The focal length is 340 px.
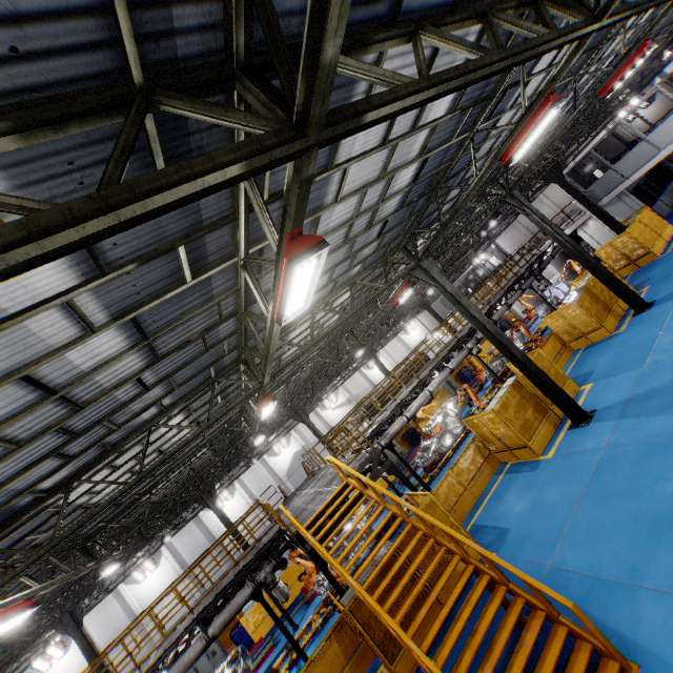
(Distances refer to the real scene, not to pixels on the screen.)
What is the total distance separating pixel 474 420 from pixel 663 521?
677 centimetres

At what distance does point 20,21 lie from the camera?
2086 millimetres

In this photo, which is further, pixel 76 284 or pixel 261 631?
pixel 261 631

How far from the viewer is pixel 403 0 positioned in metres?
4.02

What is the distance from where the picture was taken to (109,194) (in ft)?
7.32

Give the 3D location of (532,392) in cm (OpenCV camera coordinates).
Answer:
(768, 220, 1318)

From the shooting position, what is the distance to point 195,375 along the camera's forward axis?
330 inches

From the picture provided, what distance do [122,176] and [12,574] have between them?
8925 millimetres

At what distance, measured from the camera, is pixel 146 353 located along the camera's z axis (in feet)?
20.0

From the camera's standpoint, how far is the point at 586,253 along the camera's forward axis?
15.7m

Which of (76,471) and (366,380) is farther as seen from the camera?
(366,380)

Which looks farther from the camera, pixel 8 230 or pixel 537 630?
pixel 537 630

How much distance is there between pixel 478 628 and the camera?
6547mm

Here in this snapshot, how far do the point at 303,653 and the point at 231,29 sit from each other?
17255mm

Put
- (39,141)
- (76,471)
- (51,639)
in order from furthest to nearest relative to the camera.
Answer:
1. (51,639)
2. (76,471)
3. (39,141)

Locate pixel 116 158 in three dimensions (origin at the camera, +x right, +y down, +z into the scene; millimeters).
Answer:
(-1573, -1272, 2402)

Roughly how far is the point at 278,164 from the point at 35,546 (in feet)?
41.8

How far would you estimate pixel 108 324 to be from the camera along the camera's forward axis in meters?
4.69

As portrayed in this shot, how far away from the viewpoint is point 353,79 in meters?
4.55

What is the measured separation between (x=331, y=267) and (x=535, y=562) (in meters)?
9.28

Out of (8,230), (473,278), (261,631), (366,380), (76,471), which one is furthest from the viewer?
(473,278)

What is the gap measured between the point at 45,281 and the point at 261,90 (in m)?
2.94

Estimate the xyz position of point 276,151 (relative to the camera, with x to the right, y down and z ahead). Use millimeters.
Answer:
(-503, -1534, 2797)
